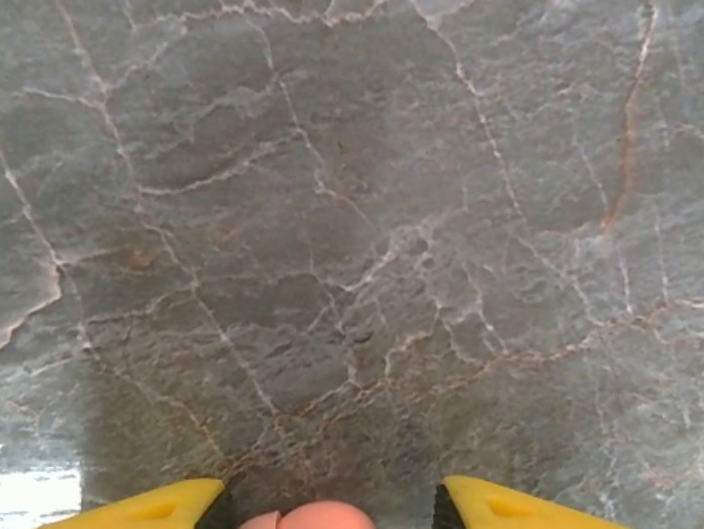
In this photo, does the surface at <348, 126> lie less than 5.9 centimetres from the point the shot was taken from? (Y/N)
N

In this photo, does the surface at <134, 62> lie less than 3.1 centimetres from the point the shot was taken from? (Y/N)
N

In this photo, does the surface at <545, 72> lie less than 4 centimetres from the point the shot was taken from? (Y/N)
N

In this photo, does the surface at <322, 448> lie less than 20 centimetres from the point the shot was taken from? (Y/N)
Y

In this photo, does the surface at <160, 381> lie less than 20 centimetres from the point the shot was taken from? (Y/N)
Y

